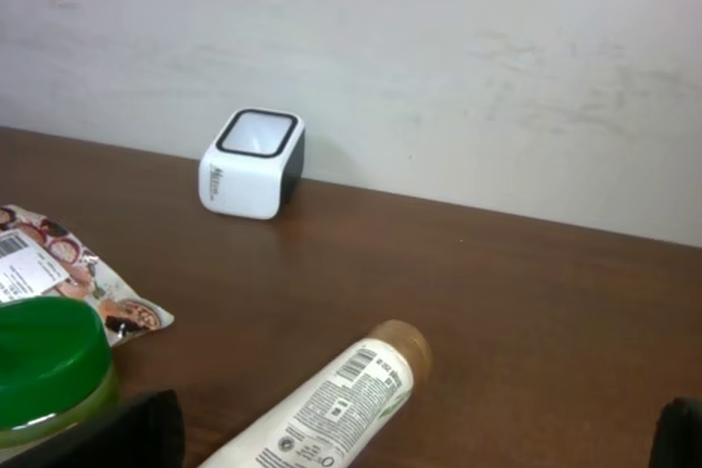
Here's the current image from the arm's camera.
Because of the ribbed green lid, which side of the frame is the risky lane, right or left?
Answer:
Left
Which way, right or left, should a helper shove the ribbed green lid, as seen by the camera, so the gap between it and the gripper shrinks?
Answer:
Right
